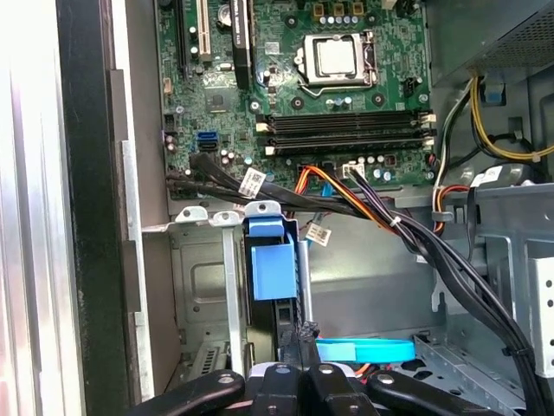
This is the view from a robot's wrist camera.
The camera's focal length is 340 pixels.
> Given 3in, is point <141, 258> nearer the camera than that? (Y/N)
N.
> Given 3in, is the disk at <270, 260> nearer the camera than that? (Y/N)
N.
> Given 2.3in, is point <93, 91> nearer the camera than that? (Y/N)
N.
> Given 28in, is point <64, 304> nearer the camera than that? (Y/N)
Y.
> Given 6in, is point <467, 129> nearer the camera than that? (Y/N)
N.
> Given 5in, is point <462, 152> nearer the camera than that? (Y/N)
N.
